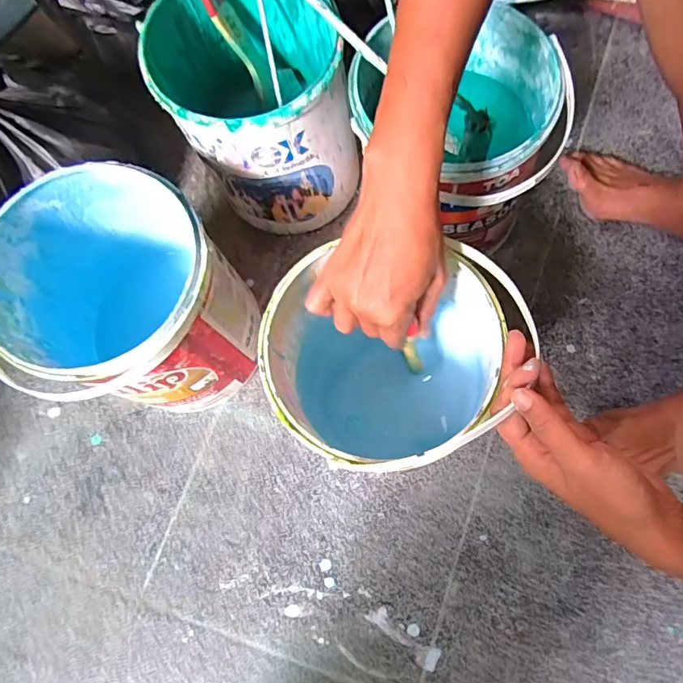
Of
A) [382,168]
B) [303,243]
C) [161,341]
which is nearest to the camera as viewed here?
[382,168]

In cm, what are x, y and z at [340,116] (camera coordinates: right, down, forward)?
(0.5, -22.1, 50.0)

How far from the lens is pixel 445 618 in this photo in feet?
1.481

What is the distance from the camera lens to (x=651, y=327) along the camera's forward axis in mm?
505

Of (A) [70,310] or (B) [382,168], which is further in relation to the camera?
(A) [70,310]

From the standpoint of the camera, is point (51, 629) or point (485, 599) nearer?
point (485, 599)

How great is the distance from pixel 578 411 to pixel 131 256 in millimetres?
514

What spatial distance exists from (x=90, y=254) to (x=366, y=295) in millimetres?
339

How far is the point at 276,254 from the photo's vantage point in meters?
0.617

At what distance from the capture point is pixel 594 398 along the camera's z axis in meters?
0.491

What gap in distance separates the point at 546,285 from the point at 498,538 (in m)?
0.296

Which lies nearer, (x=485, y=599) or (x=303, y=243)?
(x=485, y=599)

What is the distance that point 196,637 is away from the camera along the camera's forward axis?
48.4cm

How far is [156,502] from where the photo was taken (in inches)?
21.00

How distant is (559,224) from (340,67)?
30.1cm

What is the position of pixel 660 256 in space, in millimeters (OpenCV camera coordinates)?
(381, -99, 527)

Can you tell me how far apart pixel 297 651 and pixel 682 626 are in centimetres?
39.1

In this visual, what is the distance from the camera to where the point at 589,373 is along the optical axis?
50.1cm

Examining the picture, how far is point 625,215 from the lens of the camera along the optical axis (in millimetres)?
527

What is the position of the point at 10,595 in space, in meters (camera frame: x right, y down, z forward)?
(-0.342, 0.271, 0.524)

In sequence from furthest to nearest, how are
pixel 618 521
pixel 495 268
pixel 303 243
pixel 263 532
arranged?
pixel 303 243
pixel 263 532
pixel 495 268
pixel 618 521

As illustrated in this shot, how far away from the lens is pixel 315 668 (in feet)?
1.493

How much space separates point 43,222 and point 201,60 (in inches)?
9.49
